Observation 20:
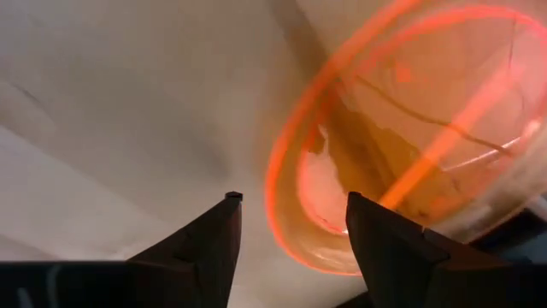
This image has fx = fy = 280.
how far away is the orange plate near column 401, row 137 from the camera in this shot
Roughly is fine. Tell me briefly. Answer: Depth: 13 centimetres.
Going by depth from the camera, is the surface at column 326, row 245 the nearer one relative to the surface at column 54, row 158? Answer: Nope.
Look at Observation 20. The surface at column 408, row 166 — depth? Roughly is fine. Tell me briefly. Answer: Close to 14 centimetres.
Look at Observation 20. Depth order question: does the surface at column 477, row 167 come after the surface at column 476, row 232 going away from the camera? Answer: Nope.
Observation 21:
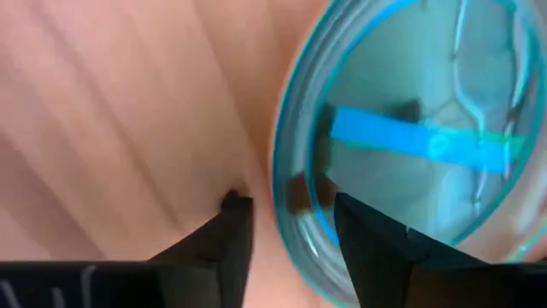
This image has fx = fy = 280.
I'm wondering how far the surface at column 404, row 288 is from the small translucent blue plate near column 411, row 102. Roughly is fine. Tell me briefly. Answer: Estimated: 8 centimetres.
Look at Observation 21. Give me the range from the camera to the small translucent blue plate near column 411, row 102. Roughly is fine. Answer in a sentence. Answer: Its depth is about 11 centimetres.
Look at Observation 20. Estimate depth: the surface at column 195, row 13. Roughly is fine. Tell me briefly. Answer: Close to 8 centimetres.
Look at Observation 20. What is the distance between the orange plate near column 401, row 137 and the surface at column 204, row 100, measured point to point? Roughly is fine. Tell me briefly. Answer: Just about 9 centimetres.
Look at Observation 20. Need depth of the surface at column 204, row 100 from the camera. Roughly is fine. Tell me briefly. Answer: 10 centimetres from the camera.
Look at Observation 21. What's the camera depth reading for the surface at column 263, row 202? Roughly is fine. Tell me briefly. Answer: Approximately 12 centimetres.
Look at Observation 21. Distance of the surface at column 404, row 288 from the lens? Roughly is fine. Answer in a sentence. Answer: It's 6 centimetres away.
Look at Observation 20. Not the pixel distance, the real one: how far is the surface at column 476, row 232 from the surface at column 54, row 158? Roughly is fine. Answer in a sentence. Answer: I'd say 24 centimetres.
